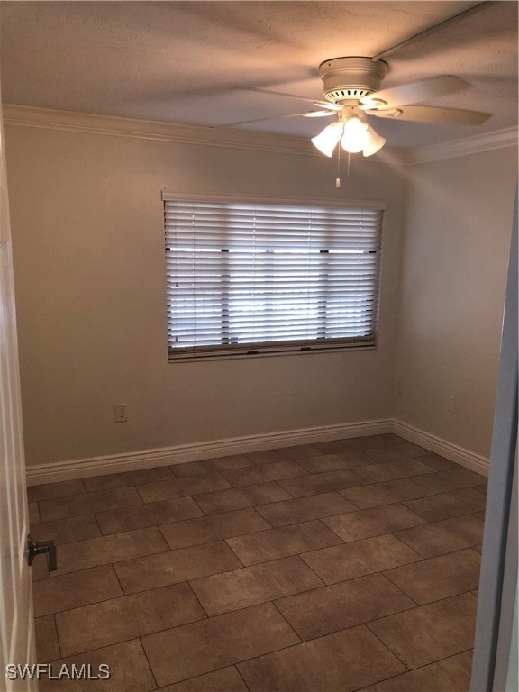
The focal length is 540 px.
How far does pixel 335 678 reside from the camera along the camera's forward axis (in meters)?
2.10

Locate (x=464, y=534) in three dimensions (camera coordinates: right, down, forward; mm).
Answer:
(1200, 1105, 3176)

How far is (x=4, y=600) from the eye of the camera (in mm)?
824

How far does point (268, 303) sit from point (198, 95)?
1739mm

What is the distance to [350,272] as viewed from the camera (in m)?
4.55

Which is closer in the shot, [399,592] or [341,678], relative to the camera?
[341,678]

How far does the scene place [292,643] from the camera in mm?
2285

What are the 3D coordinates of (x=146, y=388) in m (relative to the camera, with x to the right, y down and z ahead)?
(-0.83, 0.31, 3.97)

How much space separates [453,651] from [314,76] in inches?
103

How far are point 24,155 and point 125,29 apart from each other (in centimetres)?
163

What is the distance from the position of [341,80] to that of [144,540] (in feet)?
8.32

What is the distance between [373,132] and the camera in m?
2.38

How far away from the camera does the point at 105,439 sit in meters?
3.91

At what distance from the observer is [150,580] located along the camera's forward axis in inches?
106

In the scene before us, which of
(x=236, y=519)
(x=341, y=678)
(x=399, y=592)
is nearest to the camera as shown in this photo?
(x=341, y=678)

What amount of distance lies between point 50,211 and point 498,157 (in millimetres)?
3050

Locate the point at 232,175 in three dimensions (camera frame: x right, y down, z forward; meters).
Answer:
(-0.19, -1.25, 3.98)

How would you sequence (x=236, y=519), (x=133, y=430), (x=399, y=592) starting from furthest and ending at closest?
1. (x=133, y=430)
2. (x=236, y=519)
3. (x=399, y=592)

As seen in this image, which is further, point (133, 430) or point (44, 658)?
point (133, 430)

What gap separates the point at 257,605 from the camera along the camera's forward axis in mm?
2520

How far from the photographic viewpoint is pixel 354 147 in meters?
2.35

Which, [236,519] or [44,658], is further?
[236,519]

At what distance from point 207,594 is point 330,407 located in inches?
92.2
